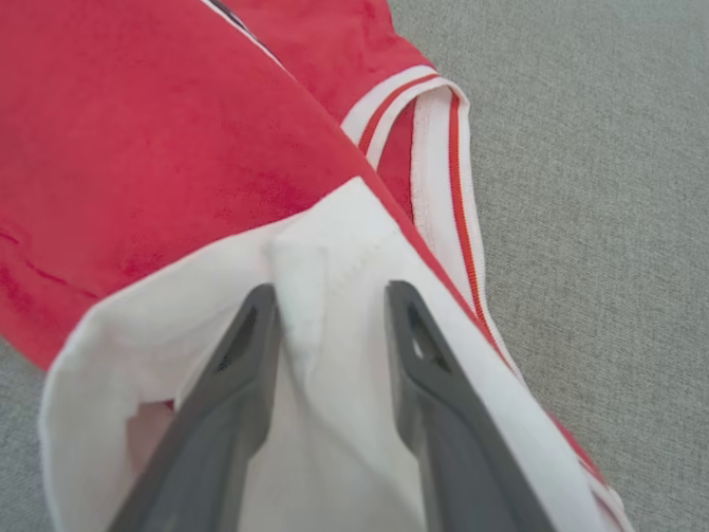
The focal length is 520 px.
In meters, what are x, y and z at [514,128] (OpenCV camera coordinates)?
(0.064, -0.055, 0.209)

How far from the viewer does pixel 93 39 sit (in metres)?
0.13

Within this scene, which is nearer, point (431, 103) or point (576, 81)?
point (431, 103)

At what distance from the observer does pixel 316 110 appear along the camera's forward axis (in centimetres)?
14.4

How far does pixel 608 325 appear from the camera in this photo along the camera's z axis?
185 millimetres

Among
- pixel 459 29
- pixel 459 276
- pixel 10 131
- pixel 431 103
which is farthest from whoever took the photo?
pixel 459 29

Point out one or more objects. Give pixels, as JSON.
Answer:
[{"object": "white sleeve", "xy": [329, 455]}]

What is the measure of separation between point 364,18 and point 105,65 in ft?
0.34

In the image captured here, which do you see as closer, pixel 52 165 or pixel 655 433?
pixel 52 165

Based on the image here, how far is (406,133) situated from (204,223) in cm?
8.4

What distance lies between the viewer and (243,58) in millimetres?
141

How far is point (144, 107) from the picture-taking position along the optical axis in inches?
5.33

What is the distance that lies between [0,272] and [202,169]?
2.31 inches

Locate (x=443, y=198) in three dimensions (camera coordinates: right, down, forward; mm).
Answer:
(31, -24, 181)

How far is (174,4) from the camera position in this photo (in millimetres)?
139

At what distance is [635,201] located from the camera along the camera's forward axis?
0.21 meters

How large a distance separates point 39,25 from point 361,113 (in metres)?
0.09

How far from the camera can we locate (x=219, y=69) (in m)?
0.14
